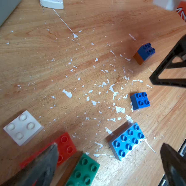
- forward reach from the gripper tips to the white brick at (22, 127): 4 centimetres
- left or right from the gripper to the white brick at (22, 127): left
